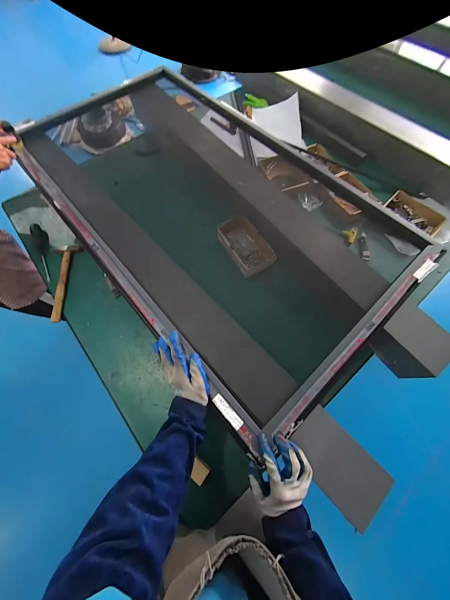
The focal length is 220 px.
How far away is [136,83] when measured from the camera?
872 millimetres

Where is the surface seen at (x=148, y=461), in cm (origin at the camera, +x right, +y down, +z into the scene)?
(-12.1, 25.2, 34.0)

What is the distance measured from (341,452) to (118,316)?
2.107 ft

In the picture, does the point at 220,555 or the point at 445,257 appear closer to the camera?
the point at 220,555

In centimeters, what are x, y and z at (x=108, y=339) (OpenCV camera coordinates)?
(-33.6, 11.3, 61.8)

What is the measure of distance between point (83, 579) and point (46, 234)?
0.872 meters

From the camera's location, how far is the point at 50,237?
0.740 meters

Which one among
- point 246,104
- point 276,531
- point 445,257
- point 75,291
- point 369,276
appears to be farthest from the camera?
point 246,104

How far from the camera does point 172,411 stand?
1.427 feet

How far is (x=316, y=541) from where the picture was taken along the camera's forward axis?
0.384 metres

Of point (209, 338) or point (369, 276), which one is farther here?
point (369, 276)

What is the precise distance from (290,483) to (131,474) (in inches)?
10.36

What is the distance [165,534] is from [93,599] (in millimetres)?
107

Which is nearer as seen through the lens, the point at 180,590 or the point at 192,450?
the point at 180,590

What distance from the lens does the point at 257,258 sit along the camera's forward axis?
0.688 m

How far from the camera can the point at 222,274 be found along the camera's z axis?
2.993ft

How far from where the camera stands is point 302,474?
38.3 centimetres

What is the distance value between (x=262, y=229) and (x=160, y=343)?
45.8 cm

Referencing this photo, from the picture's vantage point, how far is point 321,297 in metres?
0.576

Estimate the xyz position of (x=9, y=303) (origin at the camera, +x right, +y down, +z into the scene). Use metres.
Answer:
(-0.821, 0.012, 0.814)

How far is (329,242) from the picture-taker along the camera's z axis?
0.693 meters

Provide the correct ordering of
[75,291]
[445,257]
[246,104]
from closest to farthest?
[75,291] < [445,257] < [246,104]

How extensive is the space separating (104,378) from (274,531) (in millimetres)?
491
